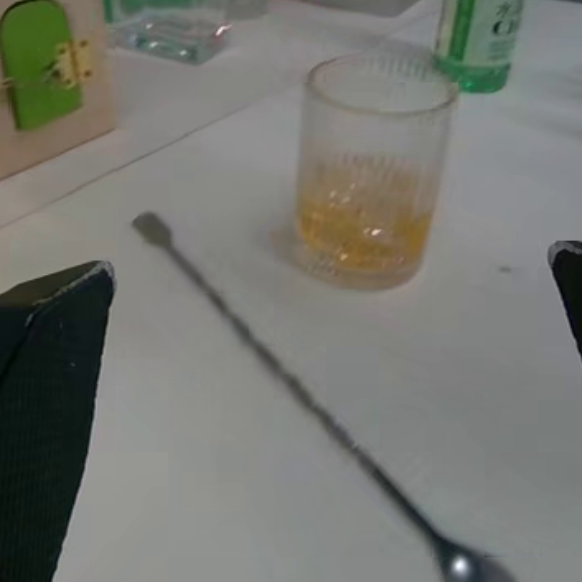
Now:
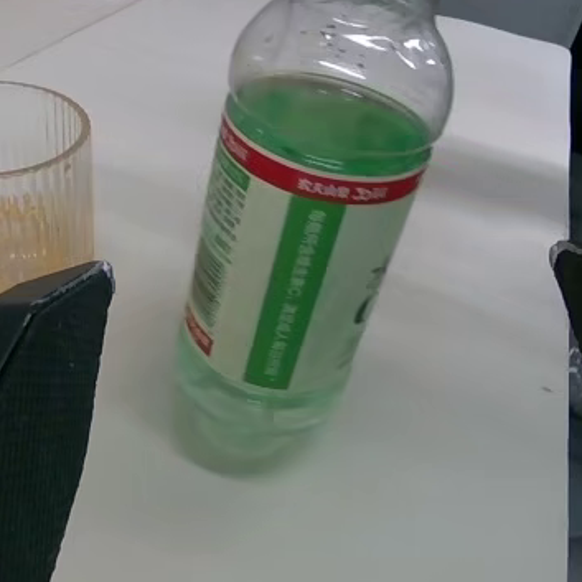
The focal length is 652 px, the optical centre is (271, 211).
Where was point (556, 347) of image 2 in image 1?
out of view
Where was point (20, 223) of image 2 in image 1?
[392, 161]
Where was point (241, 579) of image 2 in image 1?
[566, 459]
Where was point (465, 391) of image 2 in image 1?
out of view
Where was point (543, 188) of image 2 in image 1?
out of view
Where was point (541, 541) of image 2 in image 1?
out of view
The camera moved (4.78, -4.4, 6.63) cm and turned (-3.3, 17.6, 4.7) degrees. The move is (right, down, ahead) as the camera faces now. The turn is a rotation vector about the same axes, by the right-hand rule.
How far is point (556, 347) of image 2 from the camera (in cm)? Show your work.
In image 1: out of view, so can't triangulate
Depth by eye ≈ 30.4 cm
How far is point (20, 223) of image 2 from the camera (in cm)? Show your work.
In image 1: (392, 161)
Lens distortion: small
Without the rotation = (392, 161) rotated by (3.3, -17.6, -4.7) degrees = (184, 122)
Disparity in x = 184 - 20 = 164 px
Pixels from centre = 184 - 271 = -87 px
Depth = (focal length * move right - pixels from centre * move ahead) / disparity = (652 * 4.78 - (-87) * 6.63) / 164 = (3116.56 - (-576.81)) / 164 = 3693.37 / 164 = 22.5 cm
